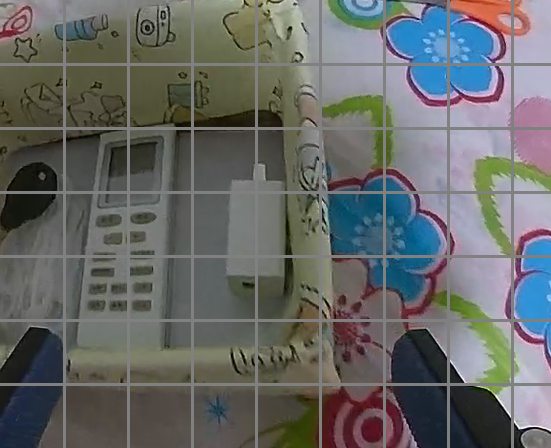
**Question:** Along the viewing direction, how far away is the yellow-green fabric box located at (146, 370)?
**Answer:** About 15 centimeters.

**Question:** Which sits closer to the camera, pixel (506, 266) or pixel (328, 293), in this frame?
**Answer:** Pixel (328, 293) is nearer the lens.

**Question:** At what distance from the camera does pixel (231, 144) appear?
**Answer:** It's about 28 centimeters away.

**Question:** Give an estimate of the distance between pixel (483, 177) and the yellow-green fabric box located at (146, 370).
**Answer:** Somewhere around 21 centimeters.

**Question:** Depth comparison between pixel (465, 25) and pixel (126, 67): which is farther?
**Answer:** Probably pixel (465, 25).

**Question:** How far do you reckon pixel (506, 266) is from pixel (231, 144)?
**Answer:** Close to 17 centimeters.

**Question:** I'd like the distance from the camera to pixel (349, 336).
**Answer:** Roughly 25 centimeters.

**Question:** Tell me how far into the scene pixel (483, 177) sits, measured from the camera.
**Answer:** Approximately 27 centimeters.

